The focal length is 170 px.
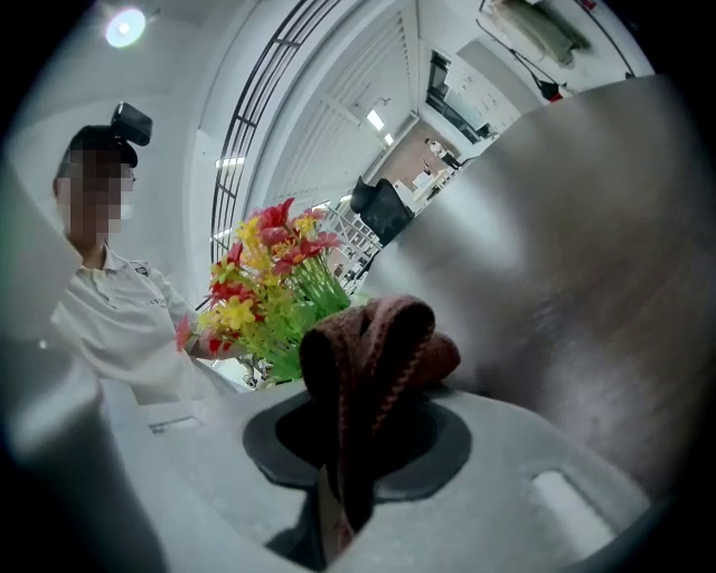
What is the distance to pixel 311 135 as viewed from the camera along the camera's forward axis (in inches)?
86.23

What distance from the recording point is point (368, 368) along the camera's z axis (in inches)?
3.01

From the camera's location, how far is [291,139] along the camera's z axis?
1.693 metres

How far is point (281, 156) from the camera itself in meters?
1.826

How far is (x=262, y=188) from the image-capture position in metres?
2.181

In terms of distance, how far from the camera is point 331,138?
2.672 metres

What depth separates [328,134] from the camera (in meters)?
2.505

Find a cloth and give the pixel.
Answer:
(375,348)
